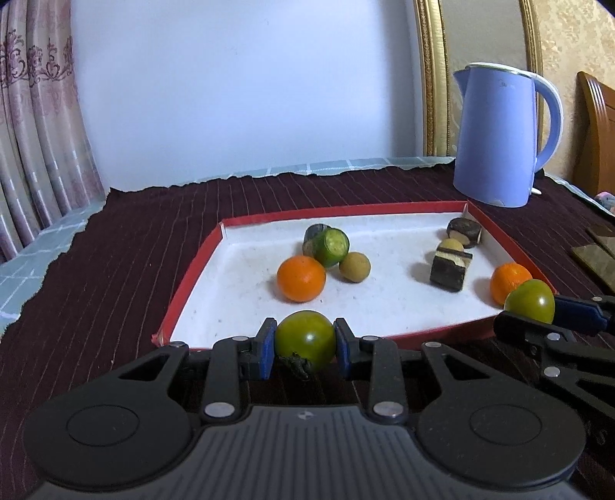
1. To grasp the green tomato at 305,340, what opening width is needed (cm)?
Approximately 3.1 centimetres.
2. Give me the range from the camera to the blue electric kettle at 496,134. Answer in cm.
The camera is 34.9 centimetres from the blue electric kettle at 496,134.
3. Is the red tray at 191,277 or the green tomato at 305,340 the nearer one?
That's the green tomato.
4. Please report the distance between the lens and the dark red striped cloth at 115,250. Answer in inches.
Roughly 15.2 inches from the viewpoint.
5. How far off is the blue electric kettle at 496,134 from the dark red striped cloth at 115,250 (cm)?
Looks like 62.7 centimetres.
